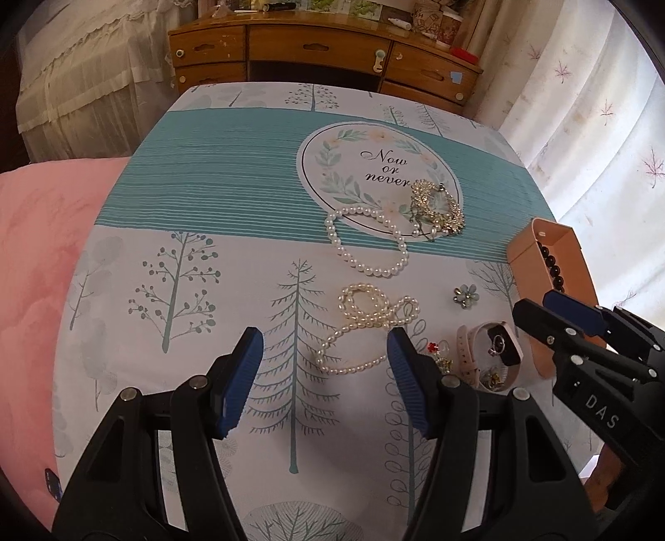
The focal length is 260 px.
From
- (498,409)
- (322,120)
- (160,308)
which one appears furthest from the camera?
(322,120)

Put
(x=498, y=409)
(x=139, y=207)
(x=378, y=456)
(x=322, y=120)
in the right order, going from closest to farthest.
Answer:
1. (x=498, y=409)
2. (x=378, y=456)
3. (x=139, y=207)
4. (x=322, y=120)

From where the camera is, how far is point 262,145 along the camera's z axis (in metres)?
0.275

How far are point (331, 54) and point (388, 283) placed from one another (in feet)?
2.820

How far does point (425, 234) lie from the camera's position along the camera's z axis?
0.782 feet

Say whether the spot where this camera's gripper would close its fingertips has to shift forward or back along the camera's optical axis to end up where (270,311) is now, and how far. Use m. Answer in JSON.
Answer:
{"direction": "forward", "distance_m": 0.053}

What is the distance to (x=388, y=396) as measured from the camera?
0.534 ft

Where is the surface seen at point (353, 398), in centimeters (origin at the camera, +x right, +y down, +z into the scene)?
(1.9, 9.6, 16.0)

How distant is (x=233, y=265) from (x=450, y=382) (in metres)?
0.175

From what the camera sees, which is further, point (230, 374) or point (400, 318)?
point (400, 318)

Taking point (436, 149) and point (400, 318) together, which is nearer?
point (400, 318)

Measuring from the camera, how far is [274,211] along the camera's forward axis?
22.9 centimetres

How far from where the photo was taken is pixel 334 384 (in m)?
0.164

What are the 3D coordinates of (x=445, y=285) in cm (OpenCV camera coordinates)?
(10.9, 2.2, 21.4)

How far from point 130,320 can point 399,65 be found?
0.976 m

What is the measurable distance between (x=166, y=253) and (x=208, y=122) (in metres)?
0.215

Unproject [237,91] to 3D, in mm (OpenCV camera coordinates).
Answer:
(-151, -289, 347)

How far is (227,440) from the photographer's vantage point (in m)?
0.133

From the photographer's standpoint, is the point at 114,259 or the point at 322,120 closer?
the point at 114,259

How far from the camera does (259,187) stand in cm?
24.1

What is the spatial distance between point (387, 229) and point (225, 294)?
0.506 ft

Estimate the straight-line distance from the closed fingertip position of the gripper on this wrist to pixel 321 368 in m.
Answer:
0.055

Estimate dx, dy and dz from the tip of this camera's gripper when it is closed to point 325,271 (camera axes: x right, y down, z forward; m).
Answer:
(0.000, -0.026, 0.075)

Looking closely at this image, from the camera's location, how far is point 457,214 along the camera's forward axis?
10.06 inches

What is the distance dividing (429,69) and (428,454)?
1.006 m

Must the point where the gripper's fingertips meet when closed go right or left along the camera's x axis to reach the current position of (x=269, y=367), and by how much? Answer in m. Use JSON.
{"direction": "left", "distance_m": 0.039}

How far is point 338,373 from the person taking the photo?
0.168m
